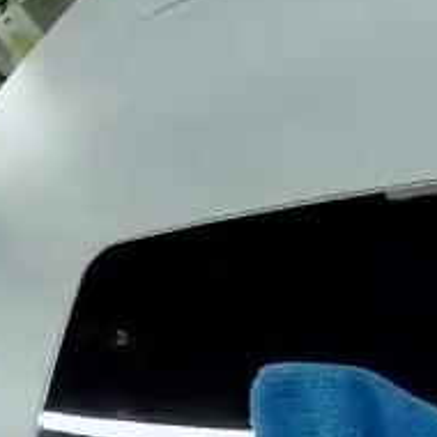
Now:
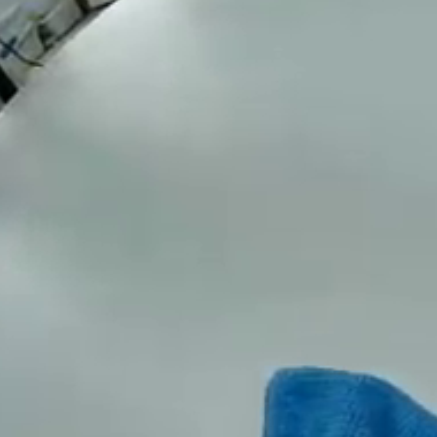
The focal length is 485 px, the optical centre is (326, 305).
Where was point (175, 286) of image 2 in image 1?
[42, 215]
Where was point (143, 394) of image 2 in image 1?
[29, 270]
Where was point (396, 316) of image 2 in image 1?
[144, 164]
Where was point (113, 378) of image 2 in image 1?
[13, 275]
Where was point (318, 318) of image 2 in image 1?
[109, 186]
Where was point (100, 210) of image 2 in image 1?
out of view
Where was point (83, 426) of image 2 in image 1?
out of view
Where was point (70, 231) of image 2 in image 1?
out of view
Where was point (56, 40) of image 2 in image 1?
out of view
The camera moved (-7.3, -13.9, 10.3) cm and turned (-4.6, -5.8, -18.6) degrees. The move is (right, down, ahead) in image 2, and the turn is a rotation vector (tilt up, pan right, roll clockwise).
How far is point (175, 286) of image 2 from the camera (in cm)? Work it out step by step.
In image 1: (42, 215)
Lens distortion: too large to triangulate
Estimated depth ≈ 21.1 cm
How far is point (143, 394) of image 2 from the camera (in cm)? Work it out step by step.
In image 1: (29, 270)
Lens distortion: too large to triangulate
Estimated depth ≈ 18.5 cm
